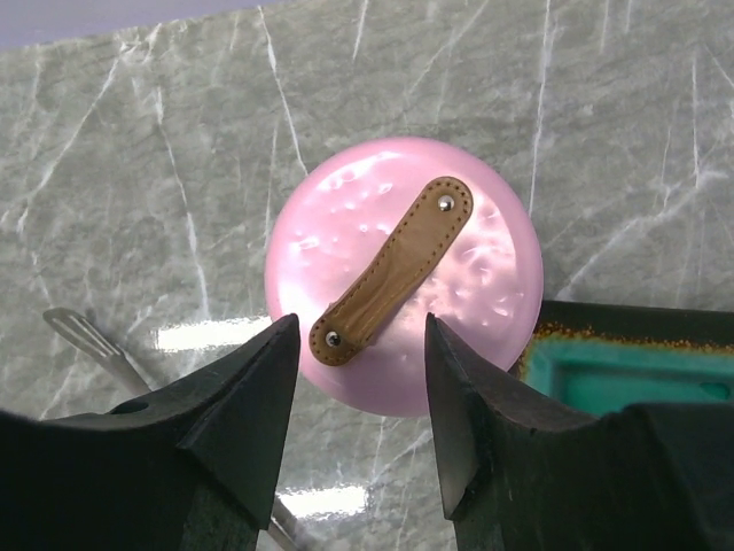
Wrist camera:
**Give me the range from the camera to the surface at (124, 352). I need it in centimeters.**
34.3 cm or so.

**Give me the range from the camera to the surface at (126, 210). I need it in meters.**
Maybe 0.357 m.

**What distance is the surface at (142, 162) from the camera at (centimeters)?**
Approximately 36.1 cm.

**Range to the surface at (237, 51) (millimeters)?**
366 mm or so.

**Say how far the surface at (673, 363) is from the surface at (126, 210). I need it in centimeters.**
Just about 41.8 cm.

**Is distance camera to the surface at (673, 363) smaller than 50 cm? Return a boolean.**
True

